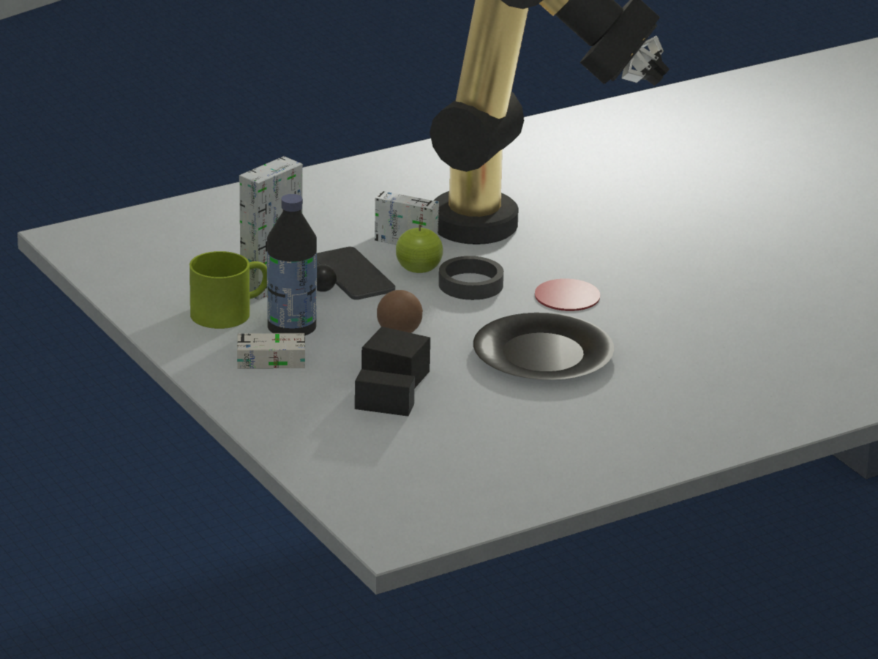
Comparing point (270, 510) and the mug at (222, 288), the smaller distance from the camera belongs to the mug at (222, 288).
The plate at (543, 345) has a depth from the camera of 4.15 m.
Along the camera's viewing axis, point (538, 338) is 4.17 m out.
